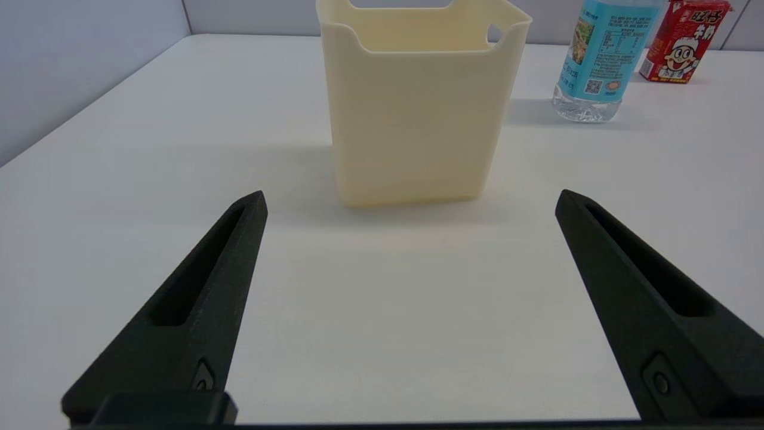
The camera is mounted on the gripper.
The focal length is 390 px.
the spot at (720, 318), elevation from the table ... 4.6 in.
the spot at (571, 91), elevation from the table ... 1.0 in.
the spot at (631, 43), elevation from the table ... 3.0 in.
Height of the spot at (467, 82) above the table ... 3.6 in.
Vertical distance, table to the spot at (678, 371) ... 4.3 in.
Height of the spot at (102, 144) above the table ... 0.0 in.
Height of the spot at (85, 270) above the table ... 0.0 in.
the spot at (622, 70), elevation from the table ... 2.0 in.
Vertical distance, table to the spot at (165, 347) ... 4.5 in.
